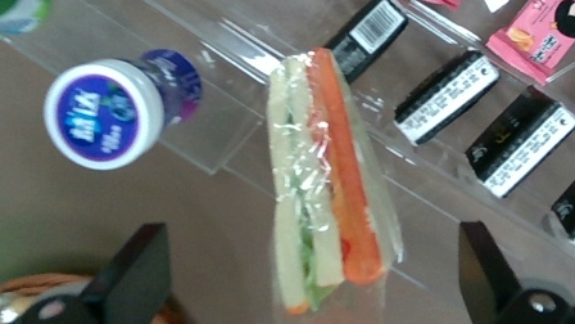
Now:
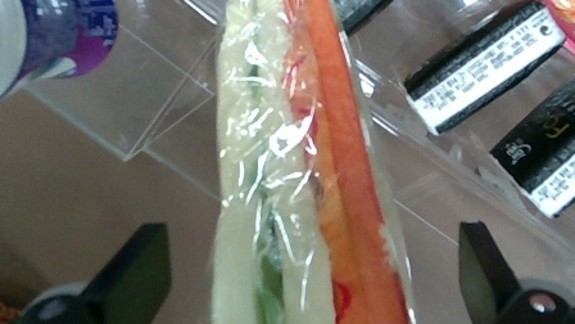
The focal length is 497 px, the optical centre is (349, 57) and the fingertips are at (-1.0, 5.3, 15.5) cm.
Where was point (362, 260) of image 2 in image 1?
[356, 227]
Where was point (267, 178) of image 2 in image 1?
[302, 184]
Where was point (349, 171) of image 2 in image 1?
[348, 178]
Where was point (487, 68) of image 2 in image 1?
[446, 99]
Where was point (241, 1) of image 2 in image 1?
[279, 74]
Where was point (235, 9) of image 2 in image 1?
[276, 78]
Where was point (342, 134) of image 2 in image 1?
[343, 156]
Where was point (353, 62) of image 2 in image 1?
[355, 101]
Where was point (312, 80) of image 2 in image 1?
[324, 123]
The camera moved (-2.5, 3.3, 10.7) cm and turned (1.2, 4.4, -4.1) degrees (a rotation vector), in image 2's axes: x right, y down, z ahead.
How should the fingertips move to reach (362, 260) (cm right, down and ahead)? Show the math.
Same point in image 1: (356, 227)
Lens distortion: small
With the camera's turn undone = (356, 227) rotated by (-1.2, -4.4, 4.1) degrees = (305, 238)
Disparity in x = 305 − 362 = -57 px
Pixels from centre = 305 − 349 = -44 px
Depth = (focal length × move right − pixels from centre × move ahead) ÷ disparity = (497 × (-2.5) − (-44) × 10.7) ÷ (-57) = (-1242.5 − (-470.8)) ÷ (-57) = -771.7 ÷ (-57) = 13.5 cm
Right of the camera = (x − centre x) × depth ÷ focal length = (362 − 349) × 13.5 ÷ 497 = 0.4 cm
Down from the camera = (y − centre y) × depth ÷ focal length = (260 − 57) × 13.5 ÷ 497 = 5.5 cm
Offset = (right, down, depth) − fingertips = (0.4, 5.5, 13.5) − (-1.0, 5.3, 15.5) = (1.4, 0.2, -2.0) cm
Between the fingers? yes
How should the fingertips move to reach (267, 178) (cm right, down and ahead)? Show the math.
Same point in image 1: (302, 184)
Lens distortion: small, but the point shifts too little to triangulate reliably
Estimated depth ≈ 14.5 cm
Right of the camera = (x − centre x) × depth ÷ focal length = (267 − 349) × 14.5 ÷ 497 = -2.4 cm
Down from the camera = (y − centre y) × depth ÷ focal length = (178 − 57) × 14.5 ÷ 497 = 3.5 cm
Offset = (right, down, depth) − fingertips = (-2.4, 3.5, 14.5) − (-1.0, 5.3, 15.5) = (-1.4, -1.8, -1.0) cm
Between the fingers? no
